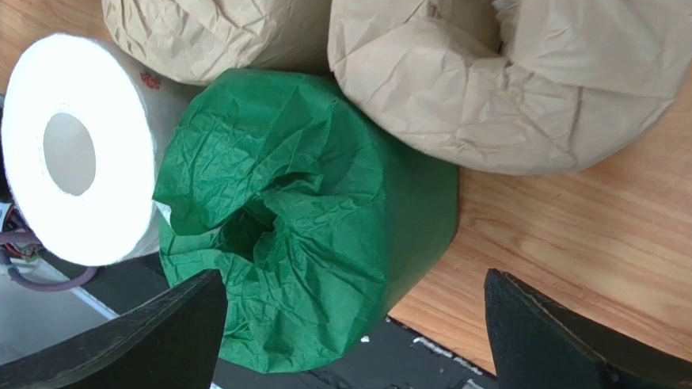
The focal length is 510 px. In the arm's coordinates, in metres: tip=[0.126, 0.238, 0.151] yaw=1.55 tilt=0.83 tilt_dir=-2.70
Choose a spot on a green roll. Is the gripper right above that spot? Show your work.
Green roll: pixel (309, 207)
Going straight down, the gripper lands at: (406, 252)
Offset right in the picture ≈ -0.025 m
Offset up in the picture ≈ 0.018 m
Picture right, in the arm's axes = (cos(yaw), sin(yaw)) = (cos(1.55), sin(1.55)) = (0.021, 1.000)
Picture up, in the arm's axes = (-sin(yaw), cos(yaw)) = (-1.000, 0.021)
Move = offset right × picture right + offset up × picture up = -0.025 × (0.021, 1.000) + 0.018 × (-1.000, 0.021) = (-0.019, -0.025) m
New position = tip + move = (0.126, 0.238) + (-0.019, -0.025) = (0.107, 0.213) m
Distance to move = √((-0.019)² + (-0.025)²) = 0.031 m
Lined up (within 0.02 m)? 0.031 ≥ 0.02, so no
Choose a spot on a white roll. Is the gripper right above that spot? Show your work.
White roll: pixel (92, 112)
Going straight down, the gripper lands at: (406, 252)
Offset right in the picture ≈ -0.138 m
Offset up in the picture ≈ 0.054 m
Picture right, in the arm's axes = (cos(yaw), sin(yaw)) = (cos(1.55), sin(1.55)) = (0.021, 1.000)
Picture up, in the arm's axes = (-sin(yaw), cos(yaw)) = (-1.000, 0.021)
Move = offset right × picture right + offset up × picture up = -0.138 × (0.021, 1.000) + 0.054 × (-1.000, 0.021) = (-0.057, -0.137) m
New position = tip + move = (0.126, 0.238) + (-0.057, -0.137) = (0.069, 0.101) m
Distance to move = √((-0.057)² + (-0.137)²) = 0.148 m
Lined up (within 0.02 m)? 0.148 ≥ 0.02, so no
